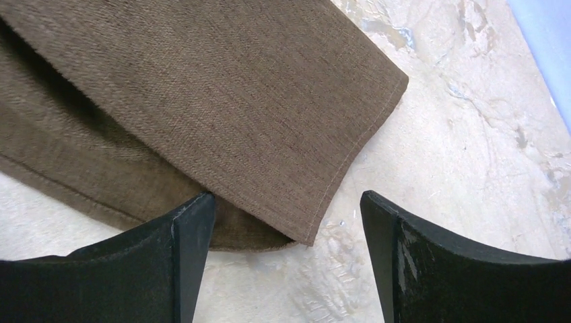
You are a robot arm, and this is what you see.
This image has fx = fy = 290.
Tell me the distance between the camera and pixel (408, 201). Reply in plain English.
The camera is 24.2 centimetres from pixel (408, 201).
Please tell me the depth of pixel (19, 117) as seen from the camera. Reply in plain English.
I'd say 15.3 centimetres.
how much behind pixel (108, 104) is pixel (244, 291)
Reply in plain English.
Something like 5.3 centimetres.
depth of pixel (254, 59)
Reply in plain English.
Roughly 18.4 centimetres from the viewpoint.
Guess how far pixel (340, 150) is from the lens. Reply in plain English.
Estimated at 20.8 centimetres.
In this picture, how far from the camera is pixel (380, 21)? Reply in plain English.
About 24.3 centimetres.
